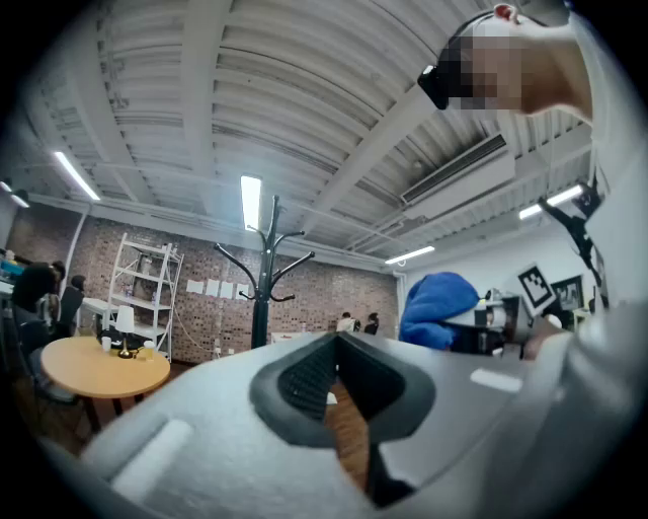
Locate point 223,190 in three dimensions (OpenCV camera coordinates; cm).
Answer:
(-155.1, -98.8, 188.2)

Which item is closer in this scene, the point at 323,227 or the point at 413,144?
the point at 413,144

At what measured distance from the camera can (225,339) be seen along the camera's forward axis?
6.630 ft

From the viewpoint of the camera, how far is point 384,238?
284.7cm

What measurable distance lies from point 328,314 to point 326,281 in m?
0.701

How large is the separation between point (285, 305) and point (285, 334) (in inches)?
20.22

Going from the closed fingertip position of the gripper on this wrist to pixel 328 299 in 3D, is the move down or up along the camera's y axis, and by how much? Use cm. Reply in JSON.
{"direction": "down", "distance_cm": 83.6}

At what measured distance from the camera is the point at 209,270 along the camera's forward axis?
218.6 cm

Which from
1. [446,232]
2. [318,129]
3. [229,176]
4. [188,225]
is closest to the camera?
[318,129]

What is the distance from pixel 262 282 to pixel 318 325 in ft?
8.821

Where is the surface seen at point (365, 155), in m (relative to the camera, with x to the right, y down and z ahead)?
(0.328, -0.922, 1.220)

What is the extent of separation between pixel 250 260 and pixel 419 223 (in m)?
2.940

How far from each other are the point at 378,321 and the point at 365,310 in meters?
1.309

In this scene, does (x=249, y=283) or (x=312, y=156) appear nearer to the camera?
(x=312, y=156)

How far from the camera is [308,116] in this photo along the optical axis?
1.048 meters

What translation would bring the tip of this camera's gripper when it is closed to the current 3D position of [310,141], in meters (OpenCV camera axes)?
(-0.191, -1.204, 1.191)

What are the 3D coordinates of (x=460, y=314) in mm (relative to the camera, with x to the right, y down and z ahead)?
(156, 69, 142)

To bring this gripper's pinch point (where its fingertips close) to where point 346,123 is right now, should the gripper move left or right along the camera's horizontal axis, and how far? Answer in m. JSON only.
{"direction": "right", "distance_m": 0.152}

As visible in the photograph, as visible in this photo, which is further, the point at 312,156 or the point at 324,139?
the point at 312,156

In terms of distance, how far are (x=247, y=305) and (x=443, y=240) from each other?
421.8cm

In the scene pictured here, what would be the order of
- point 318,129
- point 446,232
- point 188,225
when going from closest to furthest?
point 318,129 < point 188,225 < point 446,232

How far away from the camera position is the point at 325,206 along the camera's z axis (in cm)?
195.6

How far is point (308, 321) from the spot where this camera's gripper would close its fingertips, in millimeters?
2958

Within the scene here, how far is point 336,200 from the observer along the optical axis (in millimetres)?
1827

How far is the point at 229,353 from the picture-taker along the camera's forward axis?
1977 millimetres

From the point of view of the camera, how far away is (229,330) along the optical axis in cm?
209.3

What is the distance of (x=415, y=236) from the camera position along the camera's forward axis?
10.107 feet
